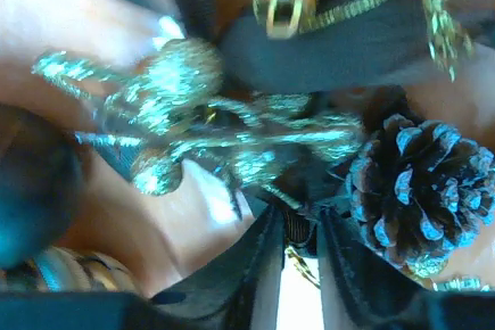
What's the sideways correction so the jaws line up with the brown pinecone?
Answer:
Best guess: 3.1 cm to the right.
